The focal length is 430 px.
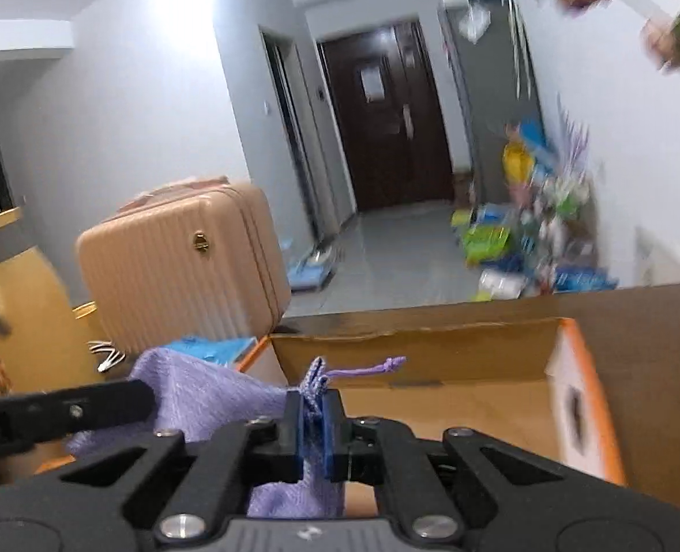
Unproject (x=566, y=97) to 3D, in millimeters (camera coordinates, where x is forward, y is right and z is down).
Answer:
(1797, 1134, -897)

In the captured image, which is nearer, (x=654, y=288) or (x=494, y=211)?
(x=654, y=288)

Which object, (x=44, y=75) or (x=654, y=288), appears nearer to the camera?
(x=654, y=288)

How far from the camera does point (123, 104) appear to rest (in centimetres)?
266.6

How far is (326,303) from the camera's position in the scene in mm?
2655

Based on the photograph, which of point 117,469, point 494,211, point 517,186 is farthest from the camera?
point 494,211

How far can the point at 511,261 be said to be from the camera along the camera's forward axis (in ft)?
8.123

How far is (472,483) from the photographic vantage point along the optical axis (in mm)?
71

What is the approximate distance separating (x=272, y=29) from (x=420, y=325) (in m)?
3.560

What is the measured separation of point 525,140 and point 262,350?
2.161m

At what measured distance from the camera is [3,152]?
313.9 cm

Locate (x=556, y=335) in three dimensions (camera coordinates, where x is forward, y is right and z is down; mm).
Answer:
(369, 207, 54)

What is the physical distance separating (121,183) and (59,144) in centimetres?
81.8

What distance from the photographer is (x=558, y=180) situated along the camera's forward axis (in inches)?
66.66

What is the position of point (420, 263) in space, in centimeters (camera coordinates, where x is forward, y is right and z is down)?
(295.0, 56.0, -8.8)

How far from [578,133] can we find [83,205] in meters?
3.501

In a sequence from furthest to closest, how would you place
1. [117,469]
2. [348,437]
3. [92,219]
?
[92,219] → [348,437] → [117,469]

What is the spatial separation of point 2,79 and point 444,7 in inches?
152.38

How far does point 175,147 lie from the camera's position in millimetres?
2695

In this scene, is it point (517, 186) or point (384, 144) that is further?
point (384, 144)

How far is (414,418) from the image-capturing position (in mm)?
383

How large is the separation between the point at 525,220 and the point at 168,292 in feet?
7.049

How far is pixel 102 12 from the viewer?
2.440 meters
